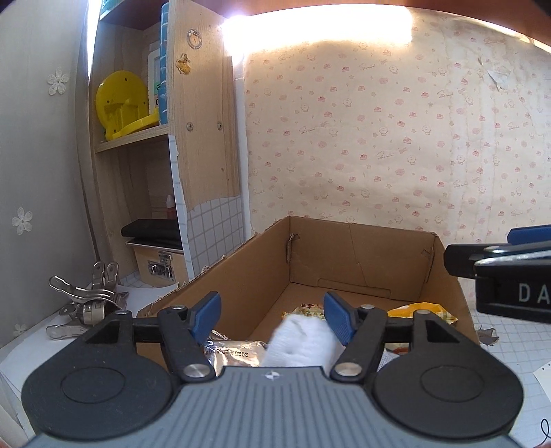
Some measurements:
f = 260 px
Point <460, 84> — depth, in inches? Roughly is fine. Roughly 8in from the viewpoint.
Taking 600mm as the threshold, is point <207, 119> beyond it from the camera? no
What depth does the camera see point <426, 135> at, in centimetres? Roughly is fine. It's roughly 26cm from the lens.
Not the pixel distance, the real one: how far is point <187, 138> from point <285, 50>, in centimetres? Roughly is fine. I'd say 19cm.
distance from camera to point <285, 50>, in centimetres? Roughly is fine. Around 29cm.
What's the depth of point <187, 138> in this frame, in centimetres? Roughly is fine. Around 27cm.
